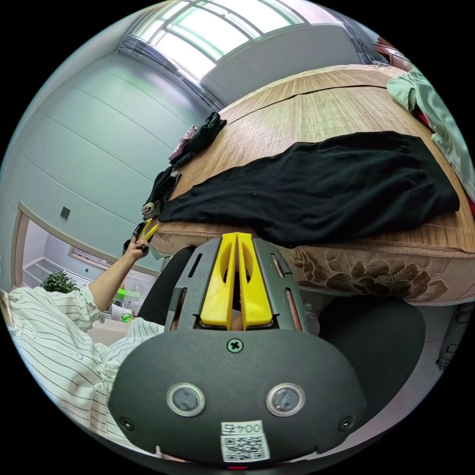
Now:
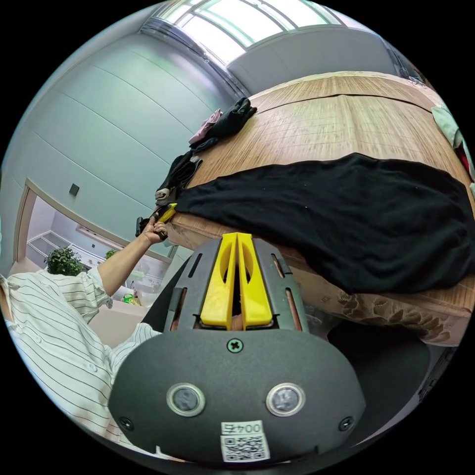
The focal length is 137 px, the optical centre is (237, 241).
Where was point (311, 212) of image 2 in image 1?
[259, 196]
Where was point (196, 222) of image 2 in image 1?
[178, 226]
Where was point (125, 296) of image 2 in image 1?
[123, 316]
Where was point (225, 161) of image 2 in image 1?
[200, 171]
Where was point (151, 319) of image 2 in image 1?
[143, 312]
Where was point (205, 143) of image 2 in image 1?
[183, 158]
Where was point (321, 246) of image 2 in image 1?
[263, 217]
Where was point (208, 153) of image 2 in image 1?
[186, 166]
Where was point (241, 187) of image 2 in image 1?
[210, 190]
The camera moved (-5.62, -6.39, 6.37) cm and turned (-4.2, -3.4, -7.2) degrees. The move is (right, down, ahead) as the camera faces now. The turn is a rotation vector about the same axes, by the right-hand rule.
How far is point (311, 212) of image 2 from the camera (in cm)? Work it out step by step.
Same point in image 1: (259, 196)
Lens distortion: too large to triangulate
Estimated depth ≈ 23.6 cm
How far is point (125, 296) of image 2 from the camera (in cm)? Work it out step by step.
Same point in image 1: (123, 316)
Lens distortion: too large to triangulate
Estimated depth ≈ 216.1 cm
